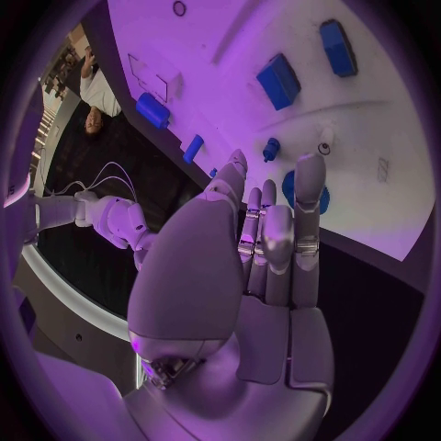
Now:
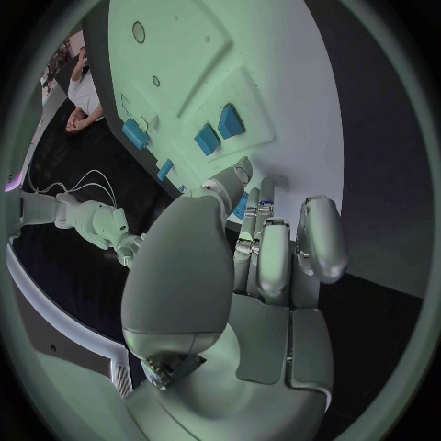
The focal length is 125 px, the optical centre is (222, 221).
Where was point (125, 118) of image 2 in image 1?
[138, 93]
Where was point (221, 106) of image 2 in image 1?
[315, 22]
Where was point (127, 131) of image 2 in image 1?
[142, 109]
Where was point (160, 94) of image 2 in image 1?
[186, 27]
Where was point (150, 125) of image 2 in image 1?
[170, 89]
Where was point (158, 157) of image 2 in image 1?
[182, 137]
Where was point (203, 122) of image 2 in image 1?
[269, 55]
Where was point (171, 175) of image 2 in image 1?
[200, 156]
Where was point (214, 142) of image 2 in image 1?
[292, 88]
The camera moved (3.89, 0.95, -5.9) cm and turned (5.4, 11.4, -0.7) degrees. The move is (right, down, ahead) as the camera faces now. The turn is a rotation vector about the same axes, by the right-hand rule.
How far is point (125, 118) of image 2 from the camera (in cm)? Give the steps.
Match in image 1: (138, 93)
Lens distortion: too large to triangulate
Estimated depth ≈ 22.3 cm
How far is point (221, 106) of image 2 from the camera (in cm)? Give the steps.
Match in image 1: (315, 22)
Lens distortion: too large to triangulate
Estimated depth ≈ 9.0 cm
